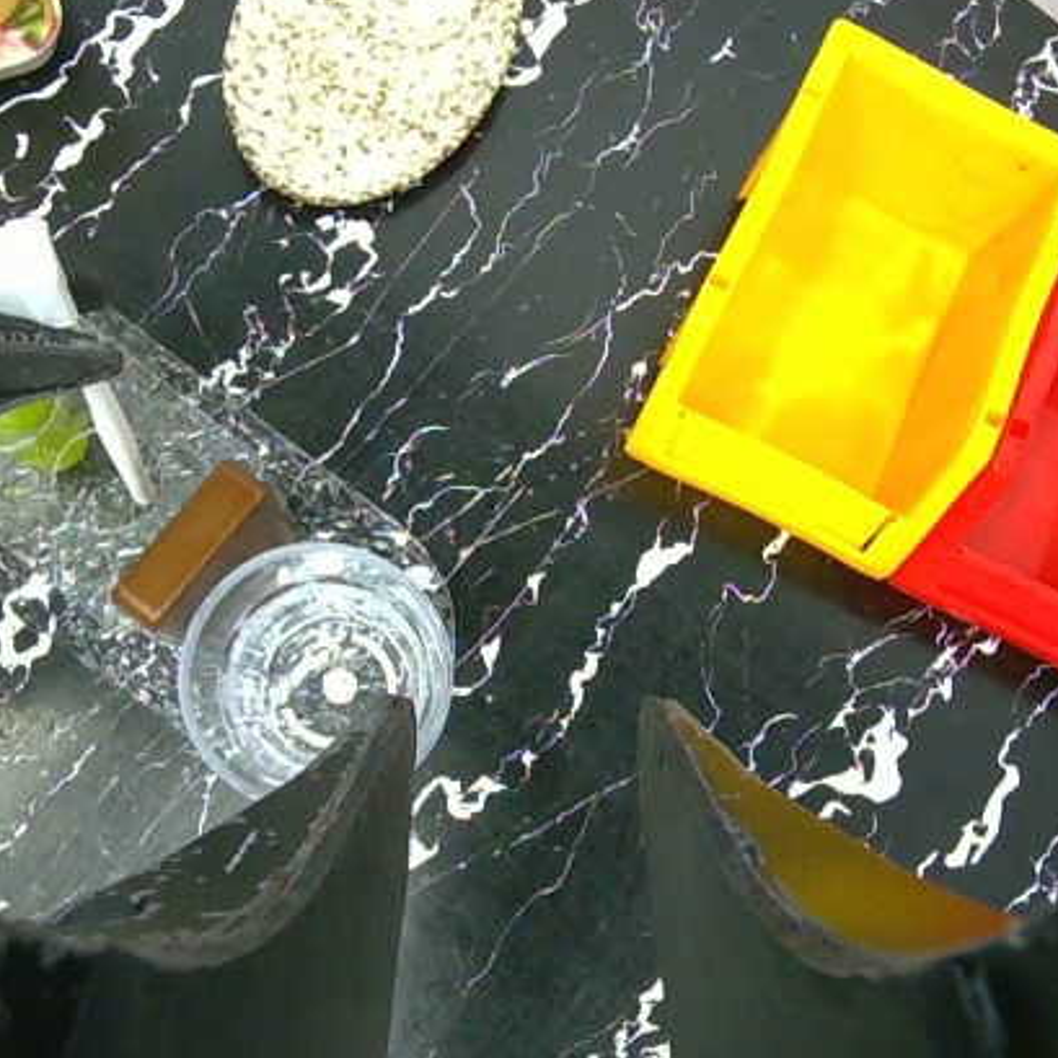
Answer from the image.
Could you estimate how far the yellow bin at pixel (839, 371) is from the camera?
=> 451 millimetres
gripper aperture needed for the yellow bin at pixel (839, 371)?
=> 119 millimetres
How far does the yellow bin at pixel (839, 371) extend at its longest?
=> 183 millimetres
